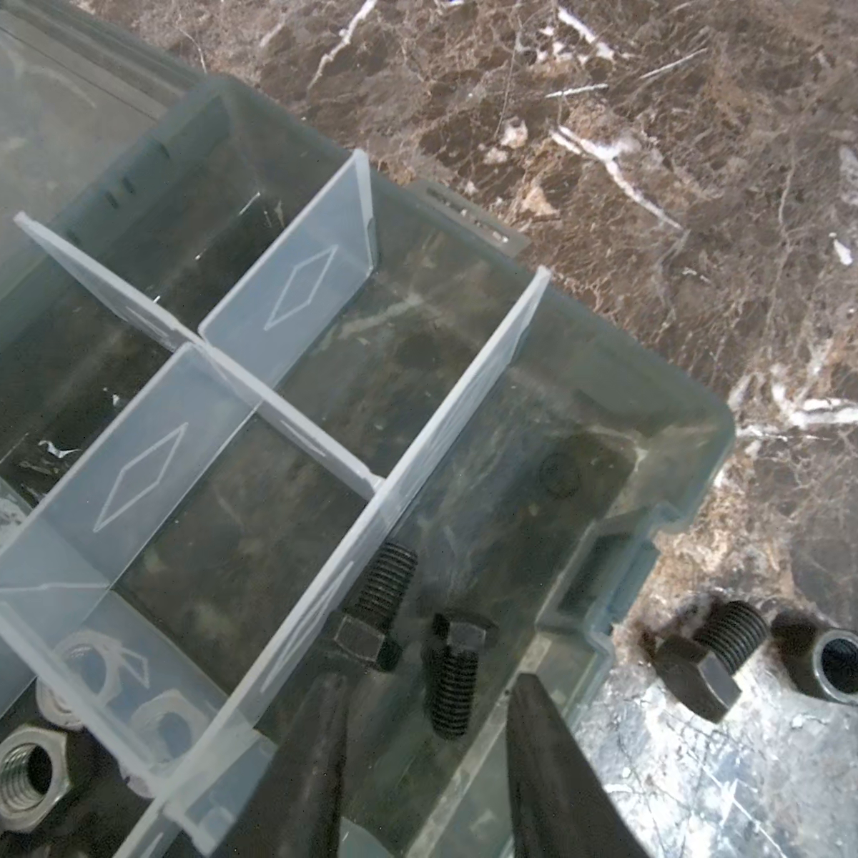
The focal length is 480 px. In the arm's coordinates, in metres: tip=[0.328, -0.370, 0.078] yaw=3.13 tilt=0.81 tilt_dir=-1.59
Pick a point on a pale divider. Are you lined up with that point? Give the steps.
Pale divider: at (459, 400)
Going straight down, the gripper lands at: (426, 664)
Offset right in the image ≈ 0.009 m
Offset up in the image ≈ 0.065 m
Image right, in the arm's axes = (cos(yaw), sin(yaw)) = (cos(3.13), sin(3.13)) = (-1.000, 0.012)
Image up, in the arm's axes = (-sin(yaw), cos(yaw)) = (-0.012, -1.000)
Move = offset right · image right + offset up · image up = 0.009 · (-1.000, 0.012) + 0.065 · (-0.012, -1.000) = (-0.010, -0.065) m
Target = tip + move = (0.328, -0.370) + (-0.010, -0.065) = (0.318, -0.435) m
Distance to move = √((-0.010)² + (-0.065)²) = 0.066 m
Lined up (within 0.02 m)? 0.066 ≥ 0.02, so no
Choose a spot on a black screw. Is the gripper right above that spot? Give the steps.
Black screw: at (455, 686)
Going straight down, the gripper lands at: (426, 664)
Offset right in the image ≈ 0.008 m
Offset up in the image ≈ -0.004 m
Image right, in the arm's axes = (cos(yaw), sin(yaw)) = (cos(3.13), sin(3.13)) = (-1.000, 0.012)
Image up, in the arm's axes = (-sin(yaw), cos(yaw)) = (-0.012, -1.000)
Move = offset right · image right + offset up · image up = 0.008 · (-1.000, 0.012) + (-0.004) · (-0.012, -1.000) = (-0.008, 0.004) m
Target = tip + move = (0.328, -0.370) + (-0.008, 0.004) = (0.320, -0.366) m
Distance to move = √((-0.008)² + 0.004²) = 0.009 m
Lined up (within 0.02 m)? 0.009 < 0.02, so yes
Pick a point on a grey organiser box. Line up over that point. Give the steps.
Grey organiser box: at (693, 437)
Going straight down, the gripper lands at: (426, 664)
Offset right in the image ≈ 0.077 m
Offset up in the image ≈ 0.059 m
Image right, in the arm's axes = (cos(yaw), sin(yaw)) = (cos(3.13), sin(3.13)) = (-1.000, 0.012)
Image up, in the arm's axes = (-sin(yaw), cos(yaw)) = (-0.012, -1.000)
Move = offset right · image right + offset up · image up = 0.077 · (-1.000, 0.012) + 0.059 · (-0.012, -1.000) = (-0.078, -0.058) m
Target = tip + move = (0.328, -0.370) + (-0.078, -0.058) = (0.250, -0.428) m
Distance to move = √((-0.078)² + (-0.058)²) = 0.097 m
Lined up before moving (within 0.02 m)? 0.097 ≥ 0.02, so no
